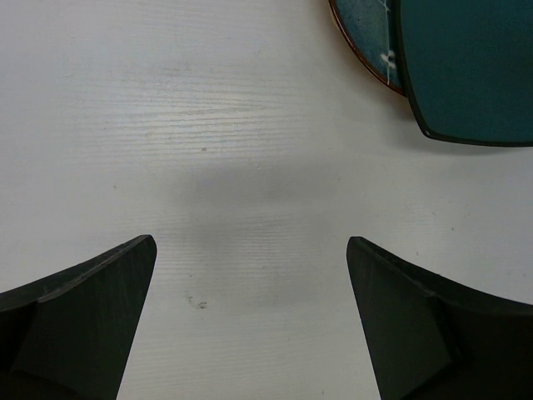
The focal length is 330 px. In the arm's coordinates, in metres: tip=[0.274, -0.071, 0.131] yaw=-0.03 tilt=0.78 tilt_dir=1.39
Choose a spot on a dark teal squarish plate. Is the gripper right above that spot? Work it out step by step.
Dark teal squarish plate: at (465, 56)
Where the gripper would land: (234, 210)
Offset right in the picture ~ 0.161 m
Offset up in the picture ~ 0.114 m
Picture right, in the arm's axes = (cos(yaw), sin(yaw)) = (cos(-0.03), sin(-0.03)) = (1.000, -0.030)
Picture up, in the arm's axes = (-sin(yaw), cos(yaw)) = (0.030, 1.000)
Move = offset right * picture right + offset up * picture up = 0.161 * (1.000, -0.030) + 0.114 * (0.030, 1.000) = (0.164, 0.109) m
Goal = tip + move = (0.274, -0.071) + (0.164, 0.109) = (0.438, 0.038) m
Distance to move = sqrt(0.164**2 + 0.109**2) = 0.197 m
Lined up (within 0.02 m)? 0.197 >= 0.02, so no
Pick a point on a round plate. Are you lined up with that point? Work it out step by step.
Round plate: at (365, 21)
Where the gripper would land: (234, 210)
Offset right in the picture ~ 0.089 m
Offset up in the picture ~ 0.137 m
Picture right, in the arm's axes = (cos(yaw), sin(yaw)) = (cos(-0.03), sin(-0.03)) = (1.000, -0.030)
Picture up, in the arm's axes = (-sin(yaw), cos(yaw)) = (0.030, 1.000)
Move = offset right * picture right + offset up * picture up = 0.089 * (1.000, -0.030) + 0.137 * (0.030, 1.000) = (0.093, 0.134) m
Goal = tip + move = (0.274, -0.071) + (0.093, 0.134) = (0.367, 0.063) m
Distance to move = sqrt(0.093**2 + 0.134**2) = 0.163 m
Lined up (within 0.02 m)? 0.163 >= 0.02, so no
